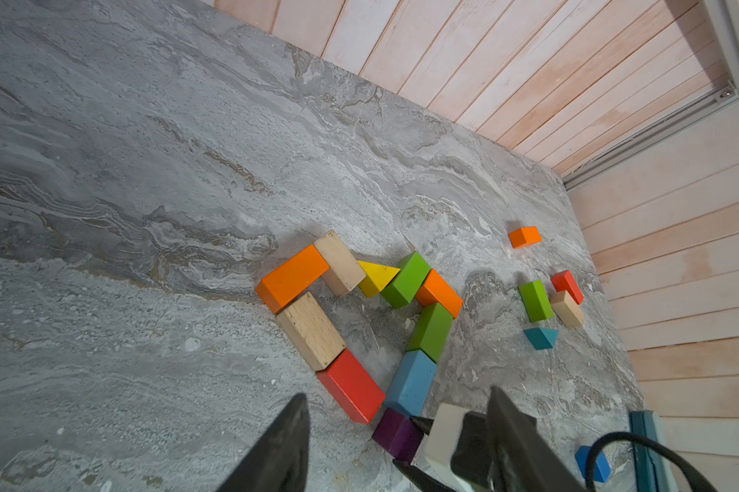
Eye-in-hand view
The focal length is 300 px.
TCP to the purple cube along tool axis ... 10.1cm
finger alignment to the purple cube ... left 0.1cm; down 18.7cm
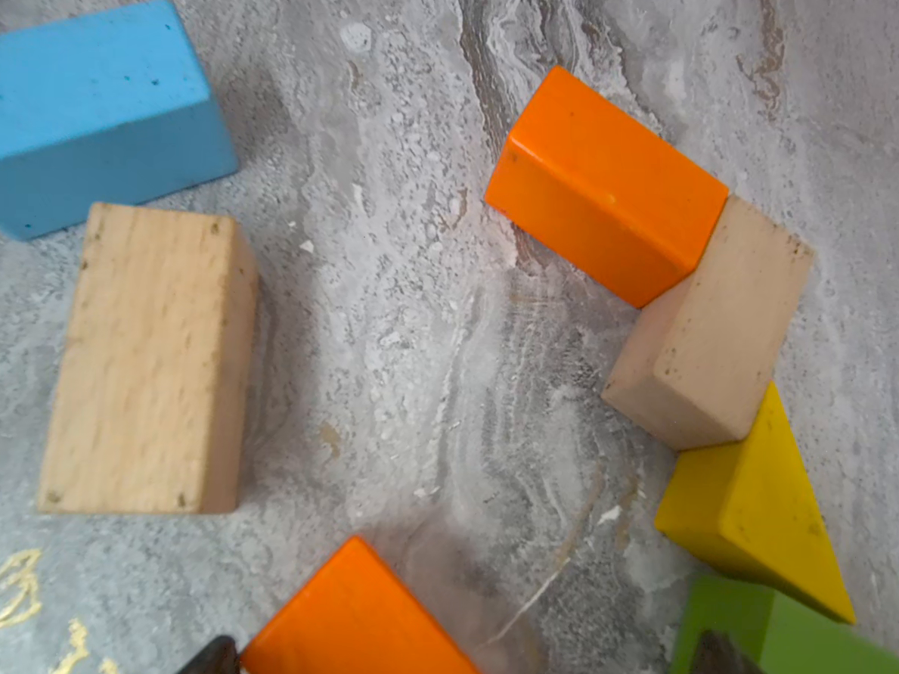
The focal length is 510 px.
TCP to the tan brick at (150,359) along tool axis ... 2.9cm
finger alignment to the tan brick at (150,359) ... left 6.5cm; up 4.5cm
